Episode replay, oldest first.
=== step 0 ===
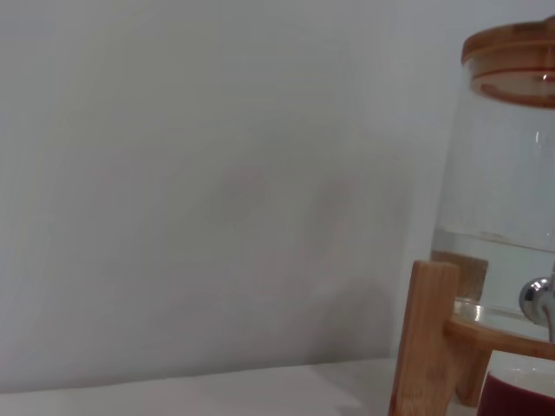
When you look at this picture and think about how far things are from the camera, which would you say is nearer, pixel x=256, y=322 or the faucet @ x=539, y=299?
Of pixel x=256, y=322 and the faucet @ x=539, y=299, the one in front from the camera's view is the faucet @ x=539, y=299.
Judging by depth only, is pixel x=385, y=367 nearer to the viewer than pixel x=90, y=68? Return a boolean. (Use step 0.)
false
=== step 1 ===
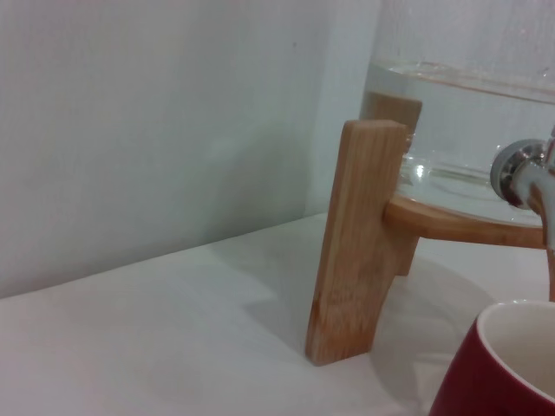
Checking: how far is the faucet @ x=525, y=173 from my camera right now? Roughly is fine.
From the lens, the faucet @ x=525, y=173 is about 24 cm away.
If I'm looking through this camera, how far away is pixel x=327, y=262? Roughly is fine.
Along the camera's viewing axis, pixel x=327, y=262 is 28 cm out.
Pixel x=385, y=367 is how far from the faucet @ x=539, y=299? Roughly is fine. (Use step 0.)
A string stretched from the faucet @ x=539, y=299 to pixel x=385, y=367 would measure 25 cm.
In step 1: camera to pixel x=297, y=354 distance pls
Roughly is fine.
The camera is separated from pixel x=297, y=354 by 31 cm.
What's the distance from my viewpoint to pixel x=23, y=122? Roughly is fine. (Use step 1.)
Measured from the camera, pixel x=23, y=122 is 31 cm away.
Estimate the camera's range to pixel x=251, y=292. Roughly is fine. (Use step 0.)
The estimated depth of pixel x=251, y=292 from the camera is 50 cm.
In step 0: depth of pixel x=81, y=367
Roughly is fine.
The photo places pixel x=81, y=367 at a depth of 43 cm.
